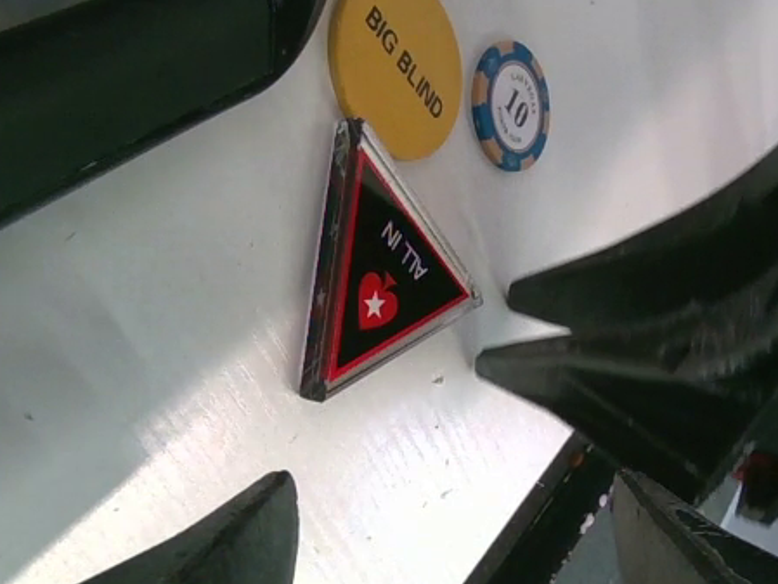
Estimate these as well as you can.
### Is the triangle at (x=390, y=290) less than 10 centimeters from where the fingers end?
Yep

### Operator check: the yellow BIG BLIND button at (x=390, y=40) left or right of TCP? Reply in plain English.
Left, I think.

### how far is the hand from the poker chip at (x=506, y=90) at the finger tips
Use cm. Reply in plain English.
Approximately 15 centimeters.

